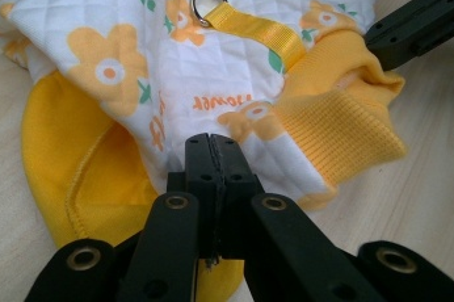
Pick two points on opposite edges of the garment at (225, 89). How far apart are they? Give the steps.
Real size ≈ 14.9 cm
Opposite edges: (22, 126), (376, 62)
Size in pixels = sqrt((376 - 22)^2 + (126 - 62)^2) = 360 px
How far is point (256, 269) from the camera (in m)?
0.07
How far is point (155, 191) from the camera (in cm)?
9.9
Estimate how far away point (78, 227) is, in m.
0.09
